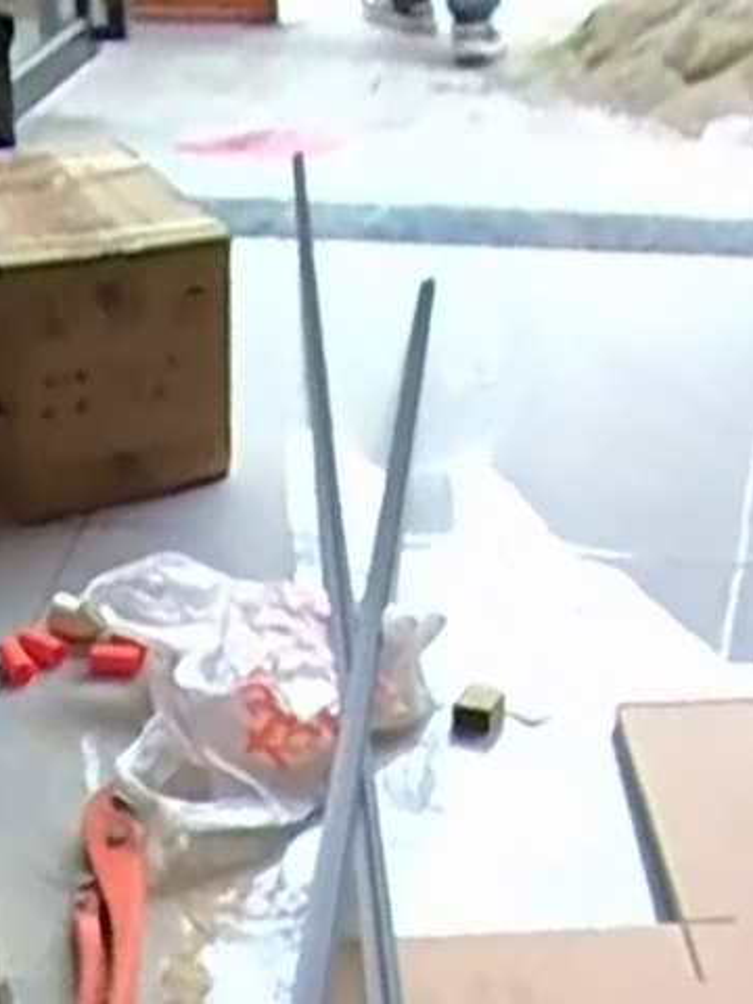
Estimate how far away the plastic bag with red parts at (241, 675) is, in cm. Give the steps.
Edges: (95, 621), (445, 621)
Real size ≈ 25.0 cm
Size in pixels = 445 − 95 = 350 px
Focal length ≈ 1550 px
Distance from the camera = focal length × real size ÷ size in pixels = 1550 × 25.0 ÷ 350 = 110.7 cm
